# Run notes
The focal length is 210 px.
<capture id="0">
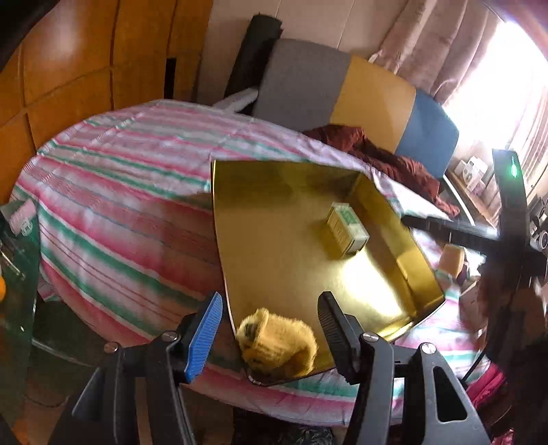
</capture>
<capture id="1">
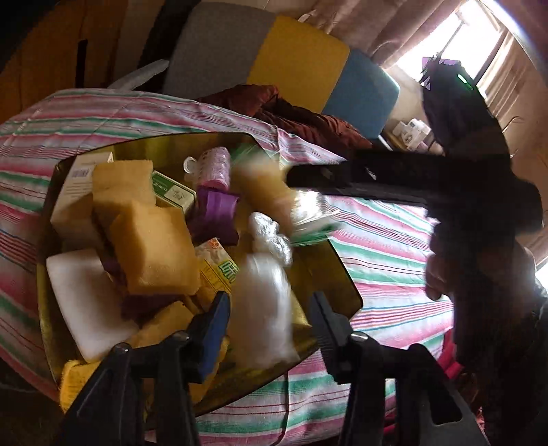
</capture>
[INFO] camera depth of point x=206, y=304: 15.4 cm
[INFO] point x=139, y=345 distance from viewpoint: 9.1 cm
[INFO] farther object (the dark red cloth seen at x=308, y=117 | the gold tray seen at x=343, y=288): The dark red cloth
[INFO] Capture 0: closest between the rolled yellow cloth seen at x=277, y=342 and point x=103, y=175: The rolled yellow cloth seen at x=277, y=342
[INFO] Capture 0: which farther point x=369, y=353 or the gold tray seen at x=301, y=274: The gold tray seen at x=301, y=274
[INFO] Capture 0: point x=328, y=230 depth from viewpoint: 30.2 cm
